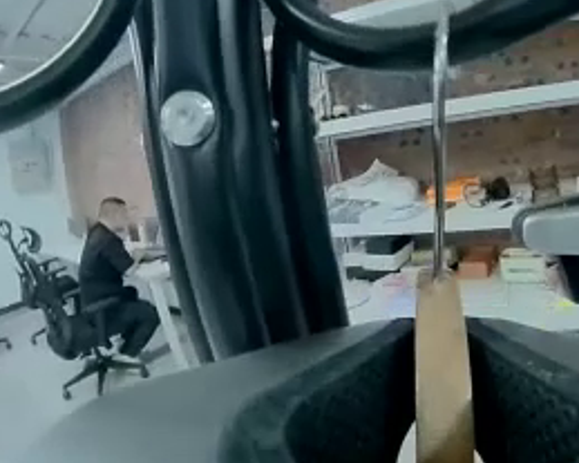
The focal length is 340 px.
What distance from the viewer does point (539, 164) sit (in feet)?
4.42

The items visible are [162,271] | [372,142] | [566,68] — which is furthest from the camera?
[162,271]

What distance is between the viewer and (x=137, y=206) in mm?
3691

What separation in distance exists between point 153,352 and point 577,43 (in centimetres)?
365.6

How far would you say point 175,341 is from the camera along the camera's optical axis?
253.1 cm

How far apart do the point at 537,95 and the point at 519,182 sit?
78.3 centimetres

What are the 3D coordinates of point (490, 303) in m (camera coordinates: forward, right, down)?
(1.255, 0.807, 0.337)

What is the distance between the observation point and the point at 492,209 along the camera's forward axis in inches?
42.36

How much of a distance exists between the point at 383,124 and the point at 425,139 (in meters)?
0.67

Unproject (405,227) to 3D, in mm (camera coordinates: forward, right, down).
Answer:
(1237, 429, -8)

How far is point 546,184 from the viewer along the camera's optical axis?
0.95 meters

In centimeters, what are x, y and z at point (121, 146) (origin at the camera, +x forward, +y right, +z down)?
(364.8, -181.2, -81.9)

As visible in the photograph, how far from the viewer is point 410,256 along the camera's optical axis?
178.0cm

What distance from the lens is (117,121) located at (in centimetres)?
361.9

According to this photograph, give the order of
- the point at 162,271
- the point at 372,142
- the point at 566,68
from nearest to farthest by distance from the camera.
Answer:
the point at 566,68 → the point at 372,142 → the point at 162,271

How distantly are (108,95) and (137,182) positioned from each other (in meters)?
1.06

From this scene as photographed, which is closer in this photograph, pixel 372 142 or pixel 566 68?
pixel 566 68

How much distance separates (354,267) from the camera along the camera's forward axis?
185.3cm

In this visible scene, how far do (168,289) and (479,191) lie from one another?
3.23 meters

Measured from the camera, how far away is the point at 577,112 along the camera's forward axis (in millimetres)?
1150

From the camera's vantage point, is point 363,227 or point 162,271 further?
point 162,271

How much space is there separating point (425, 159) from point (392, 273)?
0.65m
